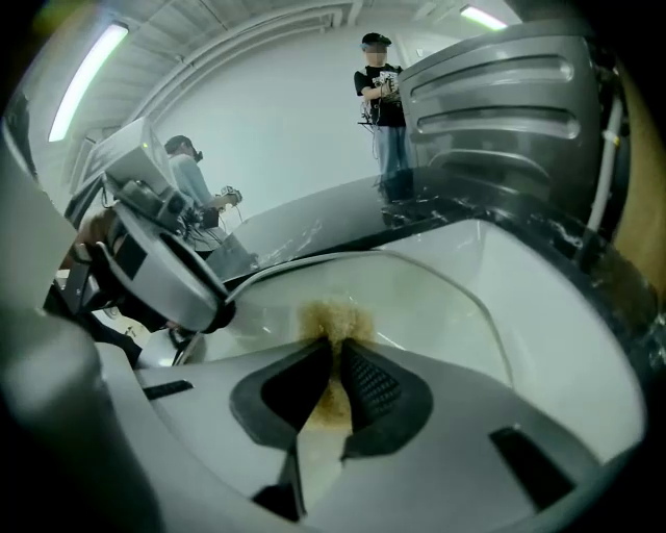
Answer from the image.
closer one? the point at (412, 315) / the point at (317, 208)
point at (412, 315)
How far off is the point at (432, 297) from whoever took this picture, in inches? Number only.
6.1
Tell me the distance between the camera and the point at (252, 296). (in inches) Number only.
6.2
